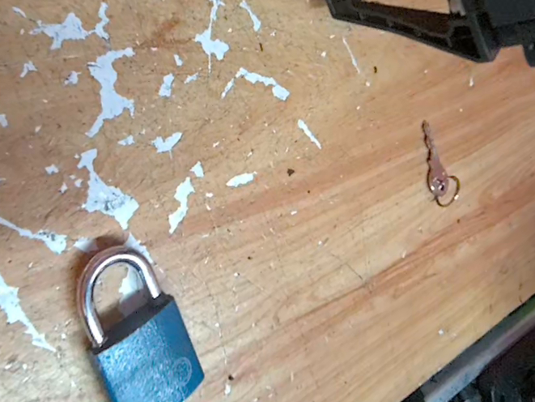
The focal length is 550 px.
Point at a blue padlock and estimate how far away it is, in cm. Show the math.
Position in the image: (146, 357)
Edge pixels: (95, 354), (182, 319)
Span in the image = √((182 − 95)² + (354 − 319)²) = 94 px
True span ≈ 3.5 cm
Distance = focal length × true span ÷ span in the image = 550 × 3.5 ÷ 94 = 20.5 cm
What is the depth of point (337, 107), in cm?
28.5
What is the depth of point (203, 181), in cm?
23.7
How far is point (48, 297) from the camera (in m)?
0.20
